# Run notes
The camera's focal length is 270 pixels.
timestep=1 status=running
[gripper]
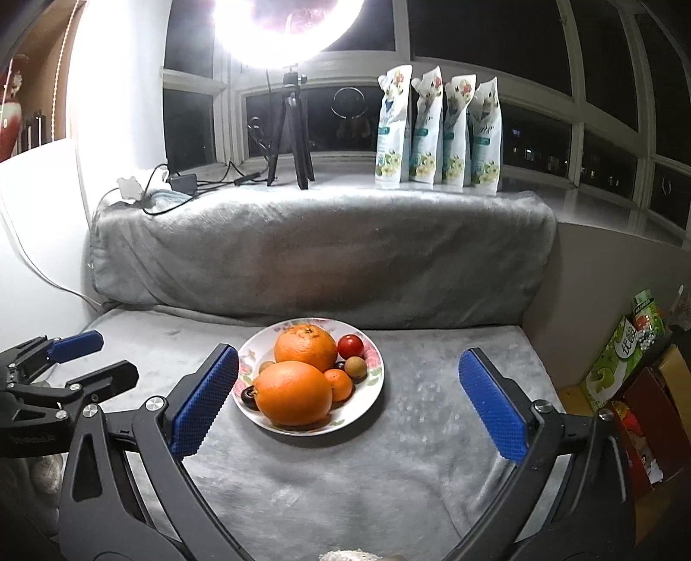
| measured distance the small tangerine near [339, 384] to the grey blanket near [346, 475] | 9.9 centimetres |
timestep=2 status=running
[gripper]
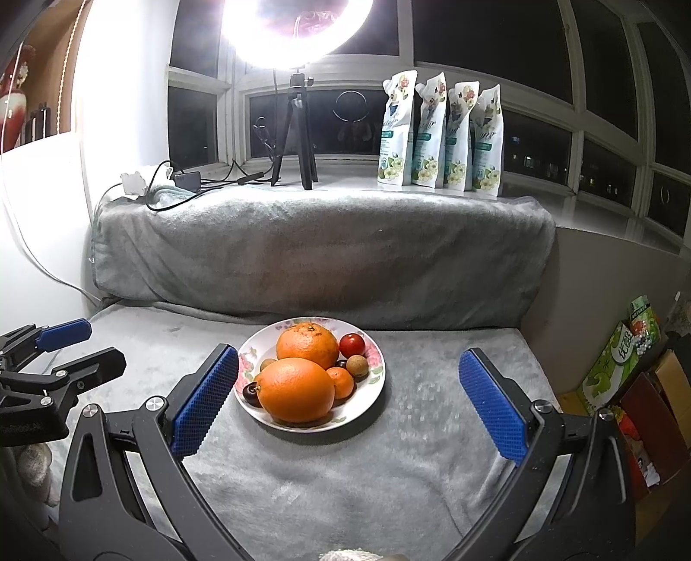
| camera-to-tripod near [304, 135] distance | 38.5 centimetres |
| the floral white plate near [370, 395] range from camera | 25.8 centimetres |
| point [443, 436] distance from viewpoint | 22.6 centimetres |
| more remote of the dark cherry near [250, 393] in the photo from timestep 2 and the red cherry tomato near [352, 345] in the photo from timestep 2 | the red cherry tomato |
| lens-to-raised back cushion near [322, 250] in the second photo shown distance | 33.6 centimetres |
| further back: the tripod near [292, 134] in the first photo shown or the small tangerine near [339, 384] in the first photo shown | the tripod |
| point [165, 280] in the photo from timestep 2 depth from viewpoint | 38.7 centimetres |
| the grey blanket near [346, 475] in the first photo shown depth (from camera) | 19.6 centimetres |
